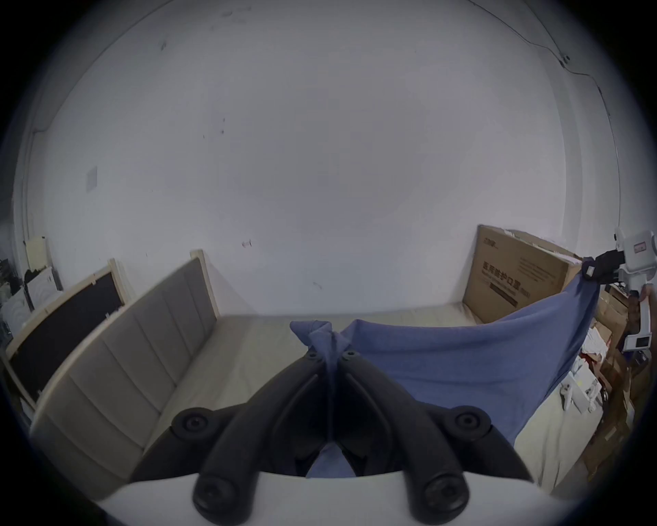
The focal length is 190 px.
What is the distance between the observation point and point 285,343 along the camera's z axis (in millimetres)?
798

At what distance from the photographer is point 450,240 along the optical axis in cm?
91.9

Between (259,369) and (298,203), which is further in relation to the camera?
(298,203)

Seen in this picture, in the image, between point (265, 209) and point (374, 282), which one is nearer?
point (265, 209)

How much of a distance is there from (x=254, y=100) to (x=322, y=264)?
33.54 inches

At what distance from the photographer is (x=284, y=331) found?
34.50 inches

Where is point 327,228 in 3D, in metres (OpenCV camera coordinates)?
(-0.004, -0.160, 0.868)

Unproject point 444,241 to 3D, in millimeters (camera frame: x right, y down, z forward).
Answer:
(618, -119, 918)

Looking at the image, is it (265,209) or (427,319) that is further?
(427,319)

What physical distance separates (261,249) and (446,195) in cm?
95.6

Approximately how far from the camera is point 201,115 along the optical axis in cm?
62.1

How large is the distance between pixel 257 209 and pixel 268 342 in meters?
0.601

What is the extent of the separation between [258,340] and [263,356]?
10.8 cm

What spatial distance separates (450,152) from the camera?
747 mm

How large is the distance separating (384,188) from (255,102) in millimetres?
720

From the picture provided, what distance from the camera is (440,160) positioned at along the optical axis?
764mm

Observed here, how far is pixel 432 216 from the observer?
0.867 m

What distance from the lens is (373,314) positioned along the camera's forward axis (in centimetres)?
99.6

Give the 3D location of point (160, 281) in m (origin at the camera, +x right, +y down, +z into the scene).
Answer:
(-0.646, 0.068, 0.564)

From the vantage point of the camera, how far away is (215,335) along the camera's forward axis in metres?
0.820

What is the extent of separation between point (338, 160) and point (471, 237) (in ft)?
2.779
